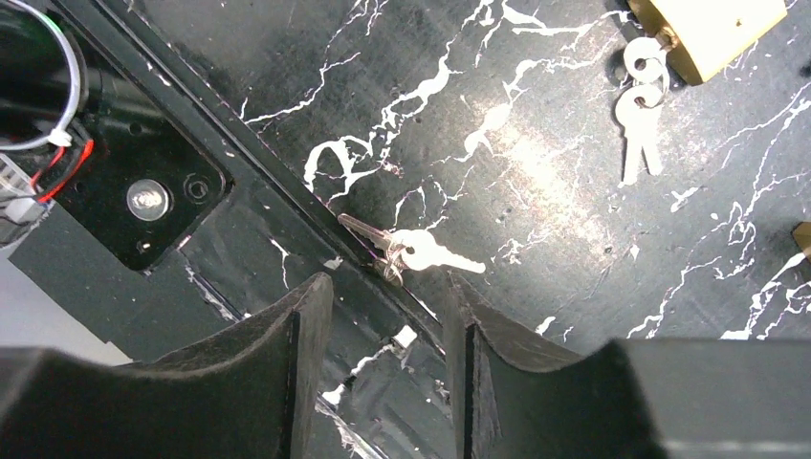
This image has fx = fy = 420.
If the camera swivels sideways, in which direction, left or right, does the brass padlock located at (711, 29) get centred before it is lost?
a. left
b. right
b. right
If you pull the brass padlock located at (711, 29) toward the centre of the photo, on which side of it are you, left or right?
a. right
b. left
b. left
